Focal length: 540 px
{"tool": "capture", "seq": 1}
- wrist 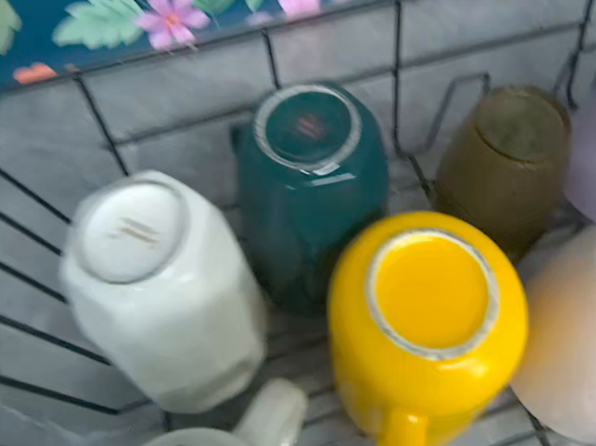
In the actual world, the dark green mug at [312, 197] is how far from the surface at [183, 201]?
Roughly 0.054 meters
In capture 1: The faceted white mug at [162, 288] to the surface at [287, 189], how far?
Roughly 0.063 meters
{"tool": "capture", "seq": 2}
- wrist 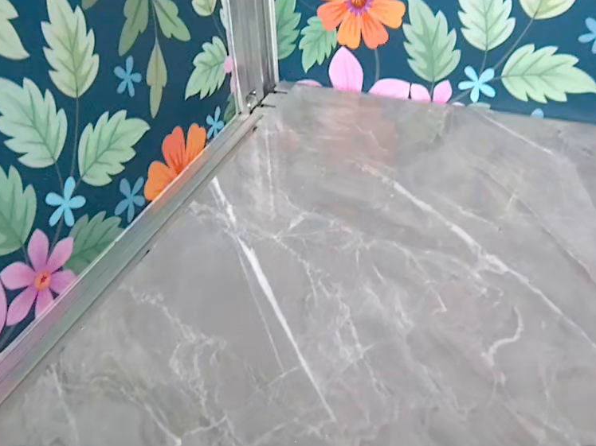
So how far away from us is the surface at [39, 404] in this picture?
Roughly 0.264 meters
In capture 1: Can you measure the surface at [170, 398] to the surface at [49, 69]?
Roughly 0.343 meters
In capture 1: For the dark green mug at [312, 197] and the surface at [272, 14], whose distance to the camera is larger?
The surface at [272, 14]
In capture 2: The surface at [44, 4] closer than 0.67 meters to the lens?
Yes
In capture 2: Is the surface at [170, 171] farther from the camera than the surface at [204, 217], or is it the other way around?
The surface at [170, 171]
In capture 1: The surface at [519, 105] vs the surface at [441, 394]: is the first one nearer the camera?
No
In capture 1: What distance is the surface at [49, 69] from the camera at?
Roughly 0.484 meters
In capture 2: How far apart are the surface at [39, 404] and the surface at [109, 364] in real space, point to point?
Roughly 0.034 meters
